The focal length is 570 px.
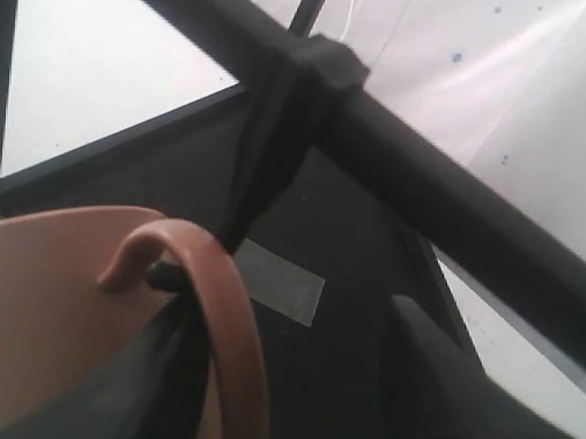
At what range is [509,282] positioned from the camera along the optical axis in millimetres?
88

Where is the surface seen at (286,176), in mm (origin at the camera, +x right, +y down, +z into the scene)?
(-1, -8, 103)

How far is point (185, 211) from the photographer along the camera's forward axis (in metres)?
0.27

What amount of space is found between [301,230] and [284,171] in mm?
191

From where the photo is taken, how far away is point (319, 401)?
0.757 feet

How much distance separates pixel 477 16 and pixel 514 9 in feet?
0.12

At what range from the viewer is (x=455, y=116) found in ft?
2.01

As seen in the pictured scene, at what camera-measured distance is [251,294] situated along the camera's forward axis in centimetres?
25.3

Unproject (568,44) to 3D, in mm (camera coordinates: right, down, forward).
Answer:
(250, -160, 511)

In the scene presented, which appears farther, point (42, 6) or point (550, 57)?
point (42, 6)

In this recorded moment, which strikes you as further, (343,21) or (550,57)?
(343,21)

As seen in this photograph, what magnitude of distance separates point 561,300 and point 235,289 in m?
0.06

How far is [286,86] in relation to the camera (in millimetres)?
93

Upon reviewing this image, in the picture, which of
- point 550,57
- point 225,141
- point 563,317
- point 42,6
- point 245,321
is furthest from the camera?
point 42,6

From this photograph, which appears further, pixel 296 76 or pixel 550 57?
pixel 550 57

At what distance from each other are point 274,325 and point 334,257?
5.7cm

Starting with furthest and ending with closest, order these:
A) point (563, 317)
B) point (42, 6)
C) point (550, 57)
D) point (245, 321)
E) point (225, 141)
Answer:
point (42, 6)
point (550, 57)
point (225, 141)
point (245, 321)
point (563, 317)

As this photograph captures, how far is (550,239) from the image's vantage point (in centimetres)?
9.0

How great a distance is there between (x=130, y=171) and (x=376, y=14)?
451 mm

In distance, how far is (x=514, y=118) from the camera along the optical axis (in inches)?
22.40

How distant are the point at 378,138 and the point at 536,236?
0.03 m

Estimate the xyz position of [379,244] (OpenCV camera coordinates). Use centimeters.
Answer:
(4.7, 1.3, 30.7)

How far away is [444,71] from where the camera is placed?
604 millimetres
